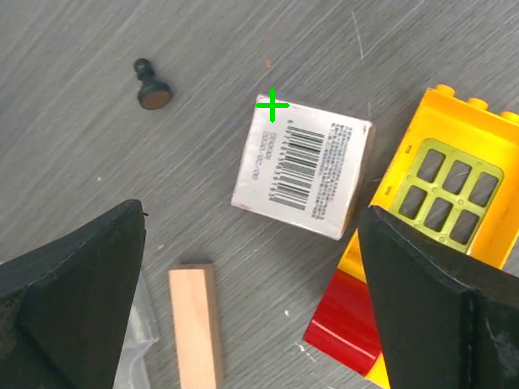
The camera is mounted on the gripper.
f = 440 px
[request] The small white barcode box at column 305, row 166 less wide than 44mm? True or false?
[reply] False
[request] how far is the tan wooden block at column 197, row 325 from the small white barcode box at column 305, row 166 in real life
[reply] 126mm
